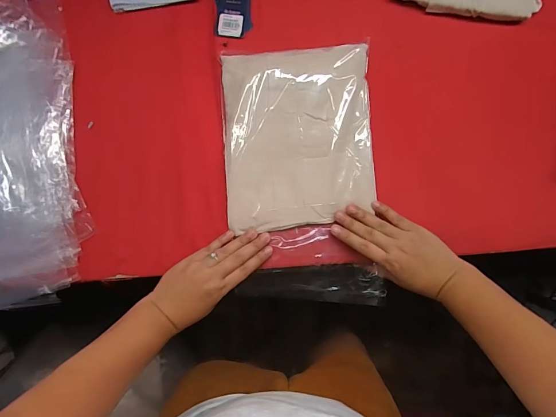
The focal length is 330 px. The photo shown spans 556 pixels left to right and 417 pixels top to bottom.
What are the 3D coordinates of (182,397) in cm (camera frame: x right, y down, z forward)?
(-15.8, 31.3, 54.9)

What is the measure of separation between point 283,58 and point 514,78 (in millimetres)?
397

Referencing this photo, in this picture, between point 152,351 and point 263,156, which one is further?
point 263,156

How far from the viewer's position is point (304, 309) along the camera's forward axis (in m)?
1.253

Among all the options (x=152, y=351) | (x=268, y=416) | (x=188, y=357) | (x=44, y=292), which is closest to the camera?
(x=268, y=416)

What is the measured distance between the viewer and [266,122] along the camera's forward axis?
0.472m

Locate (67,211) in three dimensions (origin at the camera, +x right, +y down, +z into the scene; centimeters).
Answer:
(-29.4, 0.4, 46.4)

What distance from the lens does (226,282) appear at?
44.8cm

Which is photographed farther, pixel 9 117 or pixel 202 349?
pixel 202 349

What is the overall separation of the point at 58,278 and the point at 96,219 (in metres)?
0.094

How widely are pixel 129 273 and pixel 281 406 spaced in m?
0.284

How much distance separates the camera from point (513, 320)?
0.359 metres

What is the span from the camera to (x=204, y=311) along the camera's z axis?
452 millimetres

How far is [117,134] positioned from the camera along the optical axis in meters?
0.494

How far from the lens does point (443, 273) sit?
0.434 m

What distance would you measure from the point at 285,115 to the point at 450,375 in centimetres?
124.4

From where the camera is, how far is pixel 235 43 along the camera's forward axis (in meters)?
0.505

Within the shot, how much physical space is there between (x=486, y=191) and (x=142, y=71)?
627 millimetres

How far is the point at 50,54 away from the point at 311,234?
471mm

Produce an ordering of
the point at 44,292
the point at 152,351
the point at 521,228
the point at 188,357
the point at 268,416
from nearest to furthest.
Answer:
the point at 268,416 → the point at 152,351 → the point at 44,292 → the point at 521,228 → the point at 188,357

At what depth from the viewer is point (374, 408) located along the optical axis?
1.737 feet

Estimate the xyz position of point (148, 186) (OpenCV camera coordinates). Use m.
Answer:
(-0.191, -0.033, 0.488)

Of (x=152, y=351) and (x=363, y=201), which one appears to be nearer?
(x=152, y=351)
